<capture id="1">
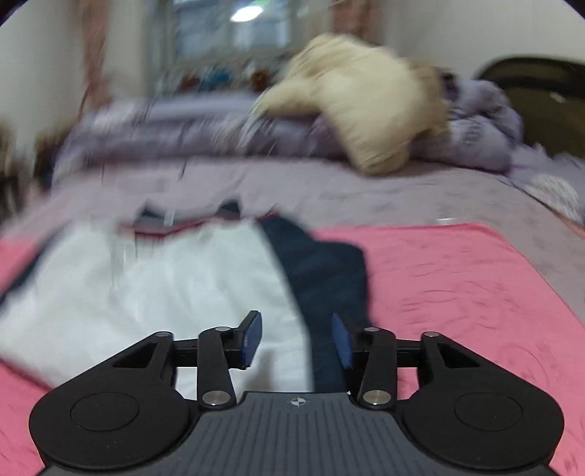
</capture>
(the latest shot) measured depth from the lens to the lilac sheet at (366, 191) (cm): 54.8
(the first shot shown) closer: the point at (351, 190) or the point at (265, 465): point at (265, 465)
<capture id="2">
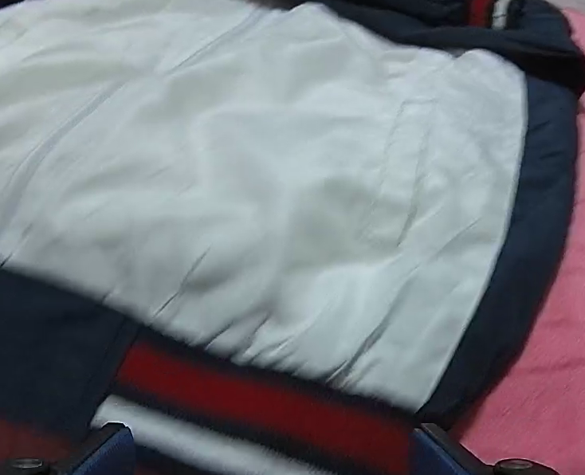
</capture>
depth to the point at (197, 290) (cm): 19.2
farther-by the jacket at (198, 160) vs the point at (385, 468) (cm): 7.5
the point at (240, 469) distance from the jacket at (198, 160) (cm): 12.4
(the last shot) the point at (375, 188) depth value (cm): 23.3
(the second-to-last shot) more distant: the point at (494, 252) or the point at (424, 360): point at (494, 252)
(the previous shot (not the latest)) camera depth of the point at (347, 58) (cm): 64.6
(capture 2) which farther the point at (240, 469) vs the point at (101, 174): point at (101, 174)
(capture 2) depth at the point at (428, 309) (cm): 19.1
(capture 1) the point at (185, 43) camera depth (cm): 217.0
